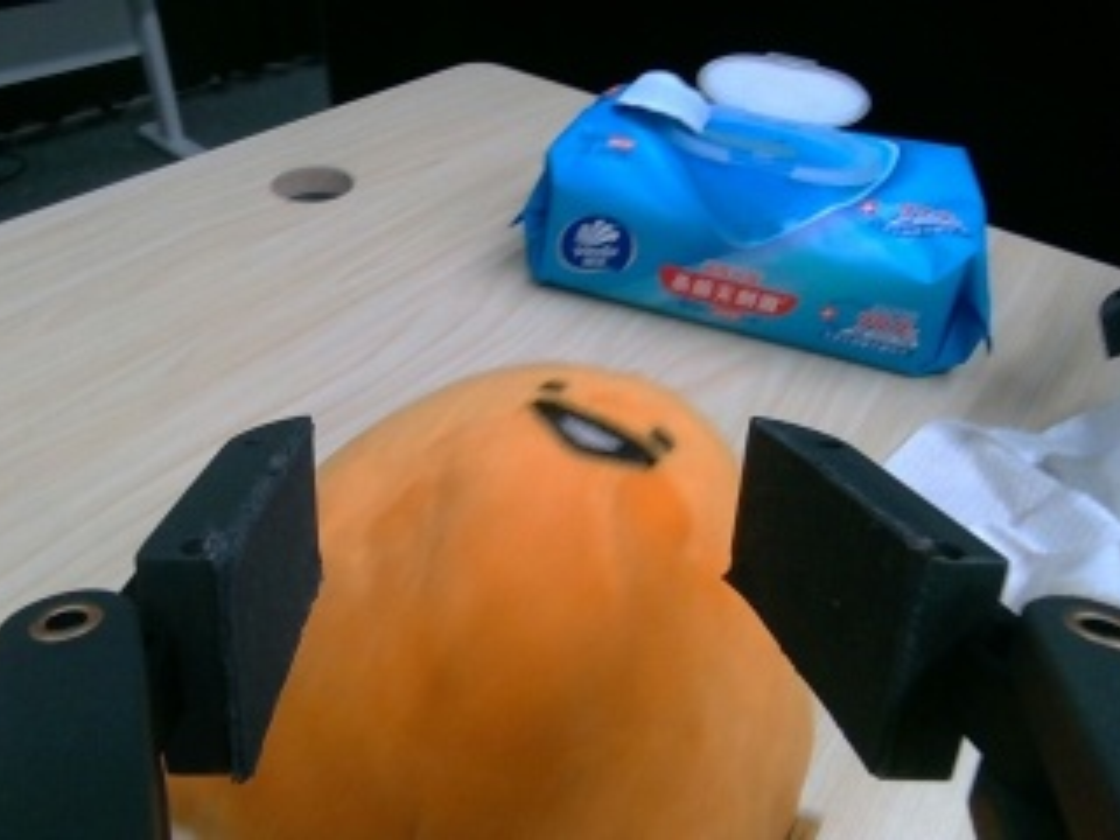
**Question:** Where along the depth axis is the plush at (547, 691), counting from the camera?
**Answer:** Roughly 12.9cm.

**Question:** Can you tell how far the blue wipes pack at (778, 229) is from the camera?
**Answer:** Roughly 32.1cm.

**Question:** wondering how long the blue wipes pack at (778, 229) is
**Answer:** Roughly 18.7cm.

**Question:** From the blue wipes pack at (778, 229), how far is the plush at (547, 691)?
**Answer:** Roughly 26.0cm.

